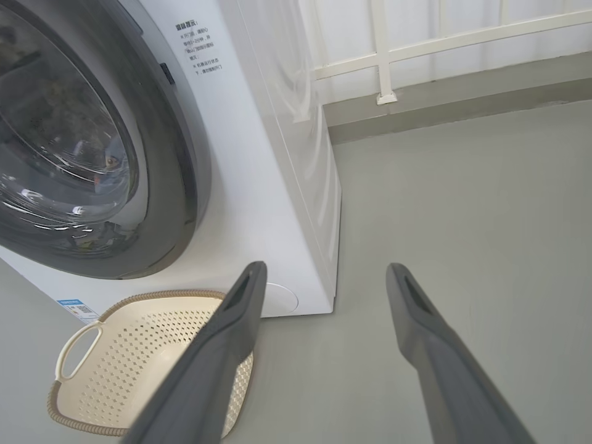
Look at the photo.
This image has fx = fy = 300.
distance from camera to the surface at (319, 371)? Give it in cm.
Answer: 46.9 cm, roughly.
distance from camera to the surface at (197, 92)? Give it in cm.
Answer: 31.5 cm, roughly.
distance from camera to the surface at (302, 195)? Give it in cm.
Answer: 42.9 cm, roughly.
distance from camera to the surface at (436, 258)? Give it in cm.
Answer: 56.4 cm, roughly.
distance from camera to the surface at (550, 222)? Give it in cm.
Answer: 53.6 cm, roughly.
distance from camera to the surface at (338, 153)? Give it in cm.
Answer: 103.9 cm, roughly.
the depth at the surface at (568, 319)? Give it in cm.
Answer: 39.7 cm from the camera.
